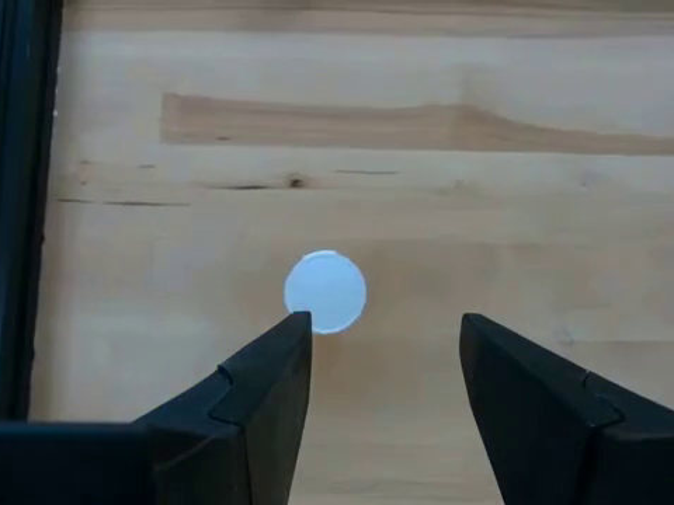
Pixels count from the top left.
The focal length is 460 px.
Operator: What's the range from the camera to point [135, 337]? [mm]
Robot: 216 mm
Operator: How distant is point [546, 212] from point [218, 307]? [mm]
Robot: 167 mm
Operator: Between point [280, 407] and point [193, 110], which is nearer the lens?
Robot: point [280, 407]
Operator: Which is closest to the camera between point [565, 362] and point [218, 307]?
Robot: point [565, 362]
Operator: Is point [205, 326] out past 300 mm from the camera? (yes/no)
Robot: no
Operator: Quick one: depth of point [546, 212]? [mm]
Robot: 221 mm
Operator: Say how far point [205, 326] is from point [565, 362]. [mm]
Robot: 173 mm
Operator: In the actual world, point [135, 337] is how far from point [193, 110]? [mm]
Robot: 114 mm
